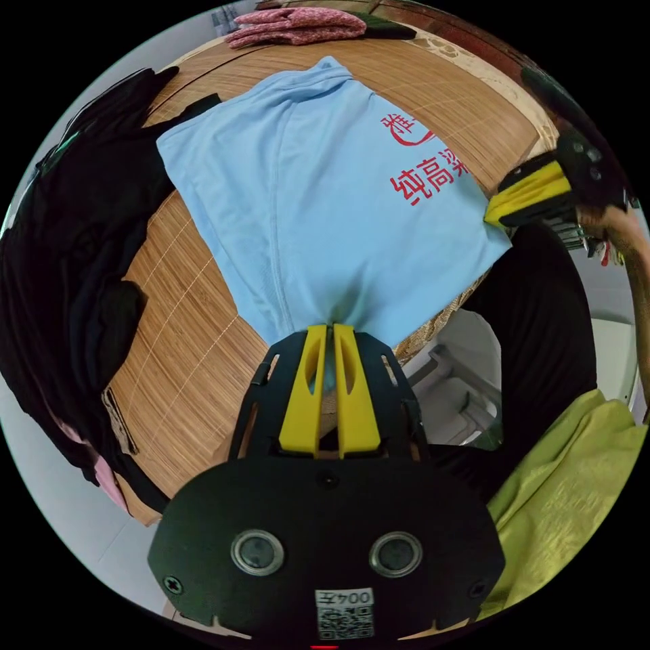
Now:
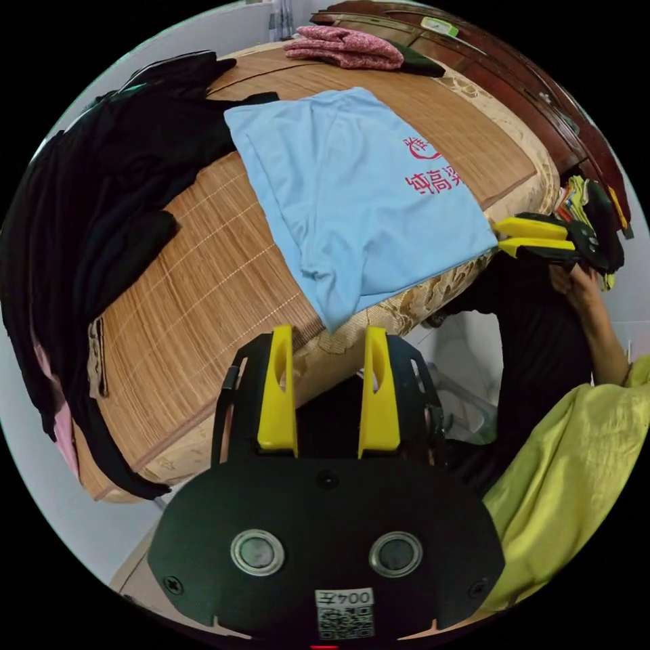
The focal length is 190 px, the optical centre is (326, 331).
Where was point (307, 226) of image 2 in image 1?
[268, 281]
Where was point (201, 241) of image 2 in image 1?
[170, 313]
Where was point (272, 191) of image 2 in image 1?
[219, 241]
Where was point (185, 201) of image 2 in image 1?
[143, 263]
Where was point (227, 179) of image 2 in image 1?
[177, 228]
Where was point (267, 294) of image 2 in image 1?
[249, 367]
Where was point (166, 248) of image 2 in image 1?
[141, 322]
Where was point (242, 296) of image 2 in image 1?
[226, 371]
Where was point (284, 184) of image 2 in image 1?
[235, 229]
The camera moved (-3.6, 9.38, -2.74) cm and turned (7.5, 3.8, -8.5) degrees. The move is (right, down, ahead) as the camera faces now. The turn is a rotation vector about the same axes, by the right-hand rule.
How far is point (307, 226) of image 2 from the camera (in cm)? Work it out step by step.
Same point in image 1: (268, 281)
Lens distortion: too large to triangulate
Estimated depth: about 20.4 cm
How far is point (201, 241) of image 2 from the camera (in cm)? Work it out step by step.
Same point in image 1: (170, 313)
Lens distortion: too large to triangulate
Estimated depth: about 20.8 cm
